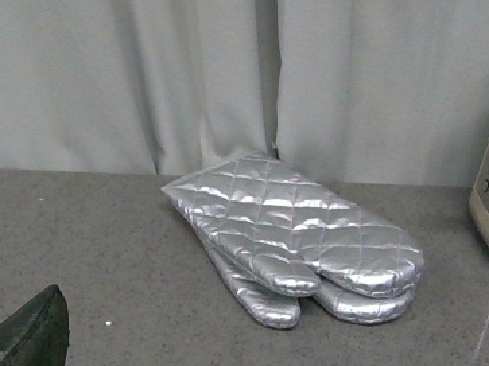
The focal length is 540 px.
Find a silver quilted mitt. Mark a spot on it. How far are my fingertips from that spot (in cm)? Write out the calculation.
Where the fingertips would meet: at (289, 296), depth ~ 10.2 cm
Silver quilted mitt: at (279, 232), depth ~ 53.5 cm
Forward = object depth - fingertip depth = 53.5 - 10.2 = 43.3 cm
Right of the fingertips ~ 3.4 cm
Down from the fingertips ~ 1.4 cm
Straight-line distance = sqrt(forward**2 + right**2 + down**2) = sqrt(43.3**2 + 3.4**2 + 1.4**2) = 43.5 cm
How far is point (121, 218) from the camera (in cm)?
60.8
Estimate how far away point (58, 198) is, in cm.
64.0
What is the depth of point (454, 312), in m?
0.494
